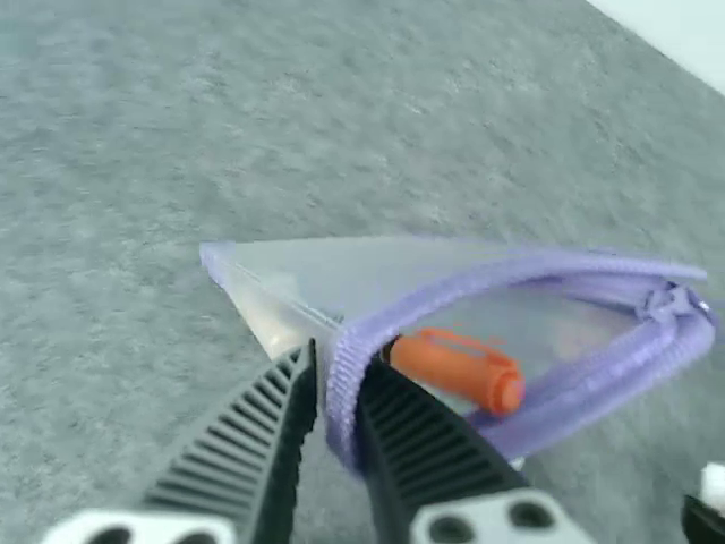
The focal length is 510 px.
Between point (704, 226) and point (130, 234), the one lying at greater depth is point (704, 226).
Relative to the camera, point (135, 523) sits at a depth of 0.072 m.
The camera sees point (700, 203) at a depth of 0.394 m.
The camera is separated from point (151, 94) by 0.324 m.
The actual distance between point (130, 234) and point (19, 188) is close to 0.066 m.
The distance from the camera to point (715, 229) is 0.390 m.
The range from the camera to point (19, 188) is 0.292 m.
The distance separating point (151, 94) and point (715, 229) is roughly 0.415 m.
